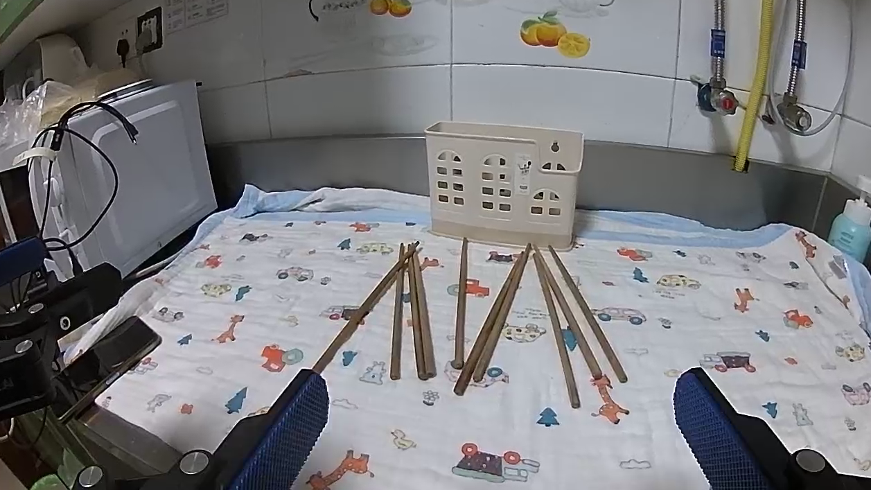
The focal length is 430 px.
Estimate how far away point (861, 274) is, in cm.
42.0
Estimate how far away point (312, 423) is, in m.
0.095
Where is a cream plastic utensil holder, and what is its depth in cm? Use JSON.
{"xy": [499, 184], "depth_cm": 51.6}
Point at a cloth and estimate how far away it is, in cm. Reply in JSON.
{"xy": [504, 477], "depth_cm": 26.1}
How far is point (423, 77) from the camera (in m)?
0.597
